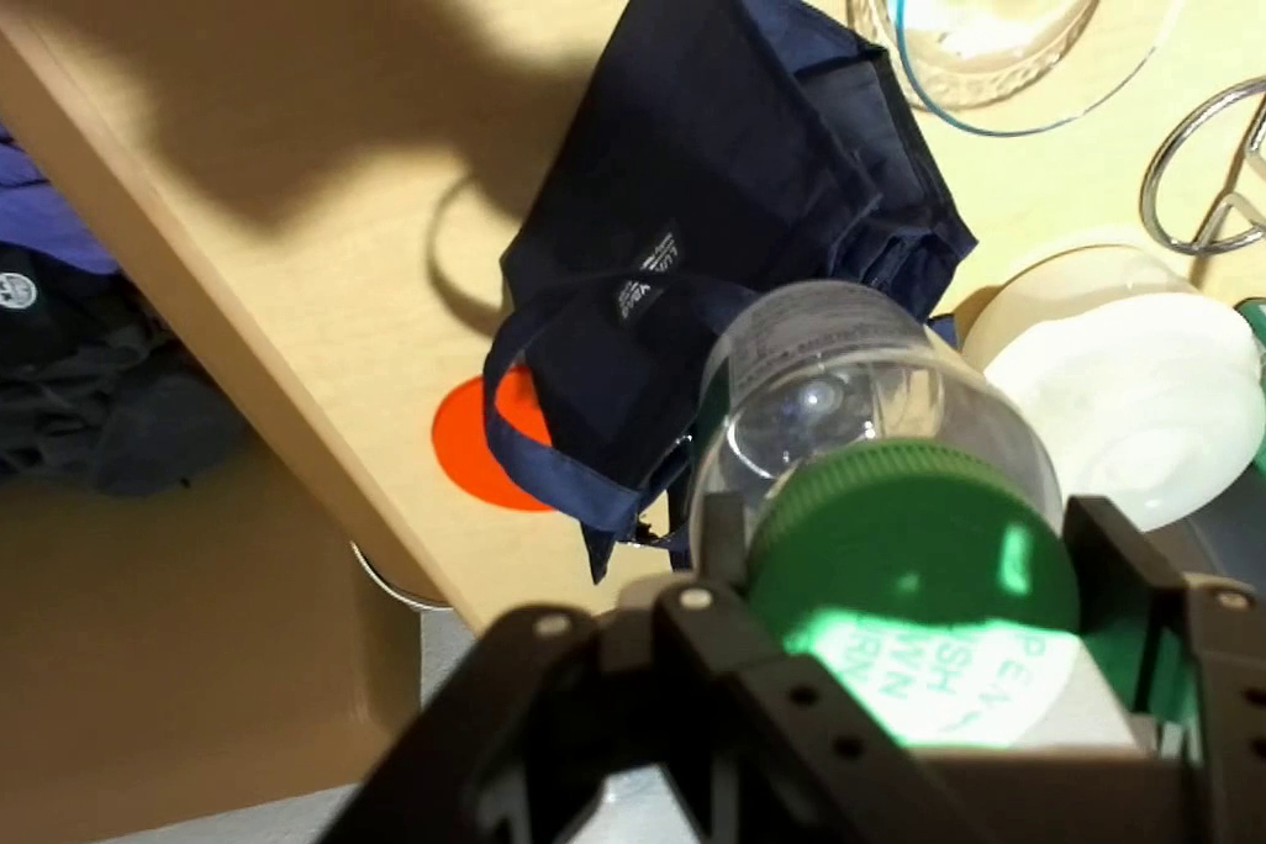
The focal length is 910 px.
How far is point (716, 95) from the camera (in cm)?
42.1
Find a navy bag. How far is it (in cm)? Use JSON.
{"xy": [743, 180], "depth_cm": 39.1}
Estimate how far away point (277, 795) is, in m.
0.88
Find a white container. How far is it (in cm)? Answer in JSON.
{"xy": [1121, 359], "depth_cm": 60.6}
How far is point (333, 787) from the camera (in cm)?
89.2
